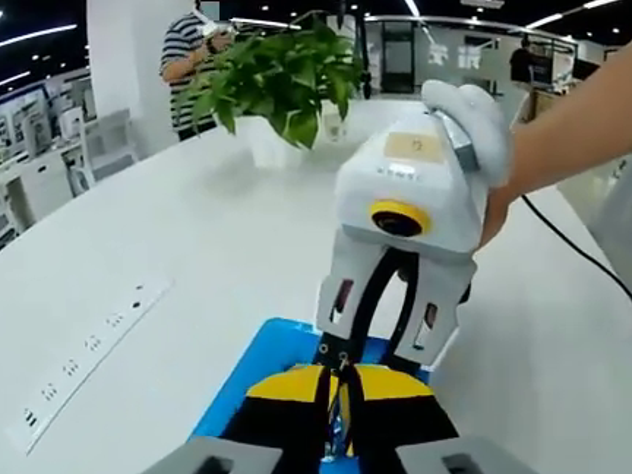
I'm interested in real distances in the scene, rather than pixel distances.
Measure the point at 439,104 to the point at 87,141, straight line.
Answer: Close to 2470mm.
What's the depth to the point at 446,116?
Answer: Approximately 124mm.
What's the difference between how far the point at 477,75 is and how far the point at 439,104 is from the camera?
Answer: Something like 4551mm.
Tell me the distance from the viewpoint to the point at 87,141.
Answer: Roughly 1740mm from the viewpoint.
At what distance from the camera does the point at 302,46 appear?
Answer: 549mm.
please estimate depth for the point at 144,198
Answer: Approximately 608mm.
